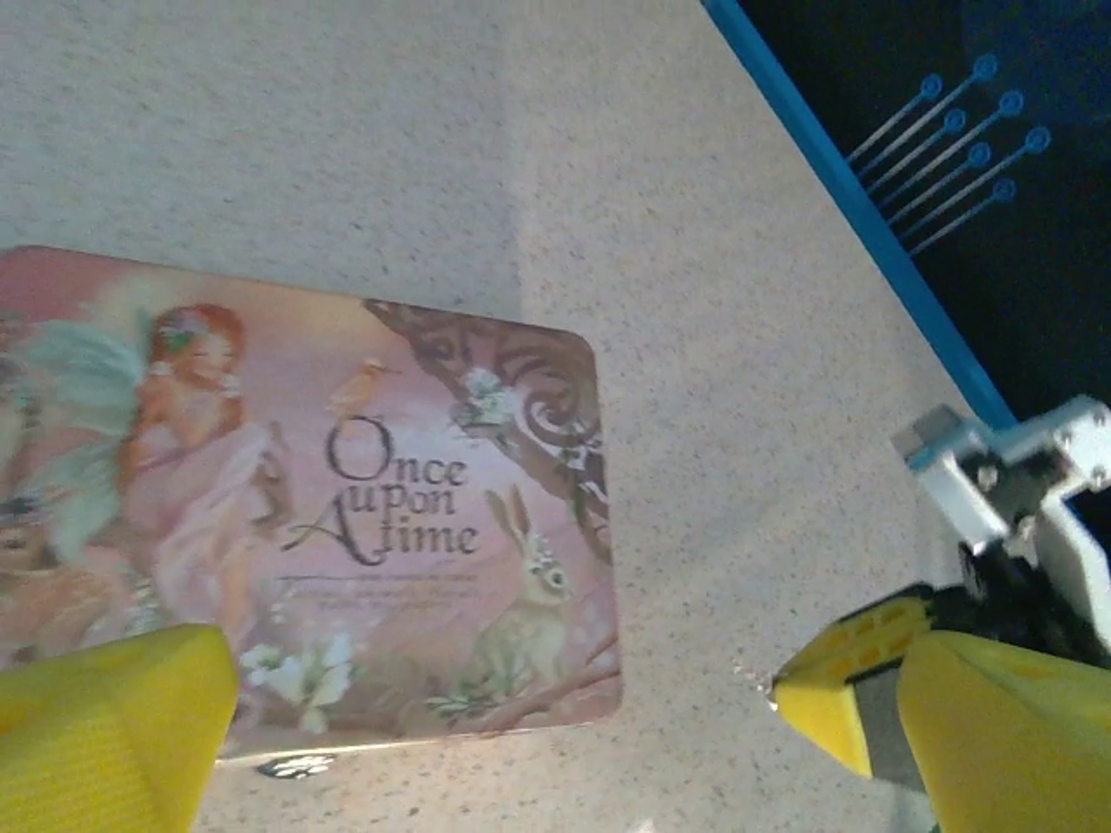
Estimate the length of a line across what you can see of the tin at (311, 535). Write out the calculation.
Actual size ≈ 17.4 cm
Opposite edges: (311, 292), (311, 747)
Apparent size = 747 − 292 = 455 px
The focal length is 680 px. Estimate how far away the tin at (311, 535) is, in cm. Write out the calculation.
Depth = focal length × actual size ÷ apparent size = 680 × 17.4 ÷ 455 = 26.0 cm
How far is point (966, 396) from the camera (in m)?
0.597
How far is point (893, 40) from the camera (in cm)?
59.8
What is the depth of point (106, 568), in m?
0.220
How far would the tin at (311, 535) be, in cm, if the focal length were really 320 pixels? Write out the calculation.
Depth = focal length × actual size ÷ apparent size = 320 × 17.4 ÷ 455 = 12.2 cm
